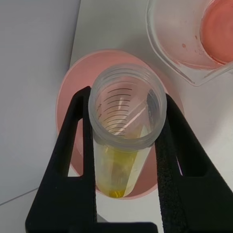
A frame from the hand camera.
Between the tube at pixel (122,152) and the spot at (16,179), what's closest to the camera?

tube at pixel (122,152)

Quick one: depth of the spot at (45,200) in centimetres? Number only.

7.2

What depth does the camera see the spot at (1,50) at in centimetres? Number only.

28.2

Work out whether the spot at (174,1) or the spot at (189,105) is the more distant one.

spot at (189,105)

